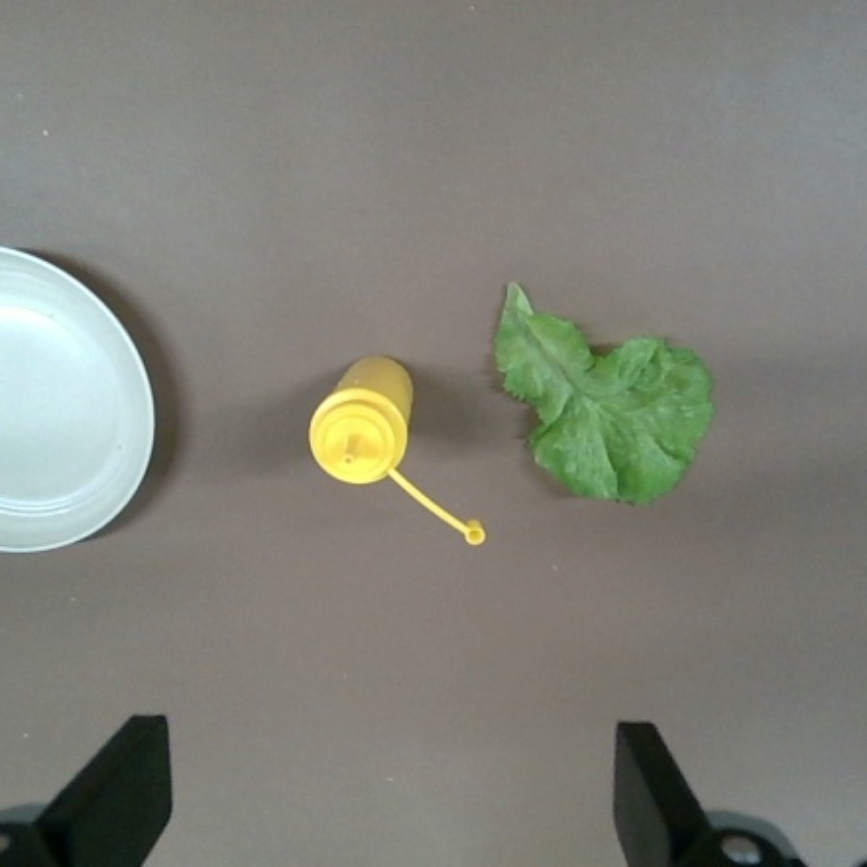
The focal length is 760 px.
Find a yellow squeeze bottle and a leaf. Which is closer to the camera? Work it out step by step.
Yellow squeeze bottle: pixel (358, 429), depth ~ 35.7 cm
Leaf: pixel (626, 413), depth ~ 50.1 cm
Compare the depths: 35.7 < 50.1
Answer: yellow squeeze bottle
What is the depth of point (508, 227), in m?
0.477
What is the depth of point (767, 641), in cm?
56.0
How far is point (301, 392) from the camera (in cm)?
50.3
